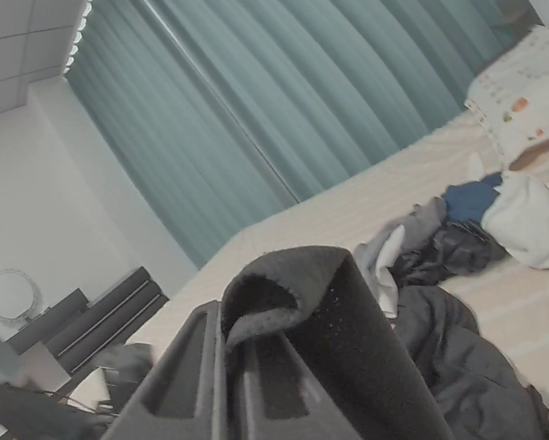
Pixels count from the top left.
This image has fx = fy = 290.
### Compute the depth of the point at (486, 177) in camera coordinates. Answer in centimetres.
The point at (486, 177) sits about 53.4 cm away.

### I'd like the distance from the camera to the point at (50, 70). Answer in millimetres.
The depth is 2407 mm.

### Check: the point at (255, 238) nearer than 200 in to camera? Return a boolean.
True

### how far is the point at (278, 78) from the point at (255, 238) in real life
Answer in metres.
Approximately 0.984 m.

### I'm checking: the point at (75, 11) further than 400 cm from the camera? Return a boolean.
False

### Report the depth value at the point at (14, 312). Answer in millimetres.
Roughly 2109 mm.

